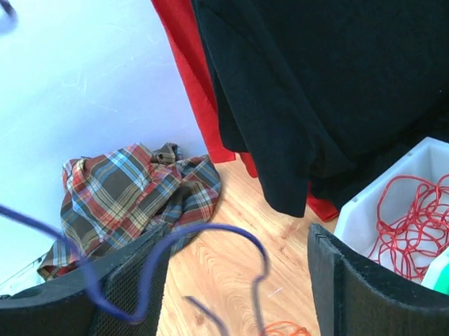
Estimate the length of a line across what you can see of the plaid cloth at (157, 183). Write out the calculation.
Actual size ≈ 27.4 cm
Opposite edges: (61, 216), (212, 166)
Size in the image = √((212 − 61)² + (216 − 166)²) = 159 px
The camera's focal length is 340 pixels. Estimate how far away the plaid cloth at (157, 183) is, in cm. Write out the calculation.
Distance from the camera = focal length × actual size ÷ size in the image = 340 × 27.4 ÷ 159 = 58.6 cm
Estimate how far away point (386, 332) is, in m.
0.06
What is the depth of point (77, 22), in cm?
56.9
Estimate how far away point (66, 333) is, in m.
0.07
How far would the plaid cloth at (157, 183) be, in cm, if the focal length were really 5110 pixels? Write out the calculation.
Distance from the camera = focal length × actual size ÷ size in the image = 5110 × 27.4 ÷ 159 = 880.6 cm
